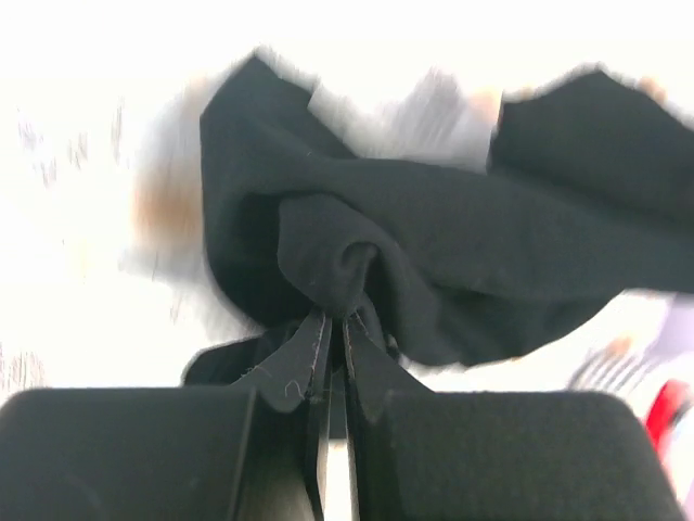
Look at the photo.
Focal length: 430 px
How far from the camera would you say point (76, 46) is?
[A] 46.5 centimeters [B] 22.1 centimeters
B
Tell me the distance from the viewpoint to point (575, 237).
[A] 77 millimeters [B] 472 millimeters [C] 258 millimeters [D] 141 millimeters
C
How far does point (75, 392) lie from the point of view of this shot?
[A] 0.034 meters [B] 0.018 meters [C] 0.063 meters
A
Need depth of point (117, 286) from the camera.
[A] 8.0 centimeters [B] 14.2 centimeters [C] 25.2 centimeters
C
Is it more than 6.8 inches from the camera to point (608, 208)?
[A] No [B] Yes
B
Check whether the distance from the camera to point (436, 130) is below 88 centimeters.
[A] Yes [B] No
A
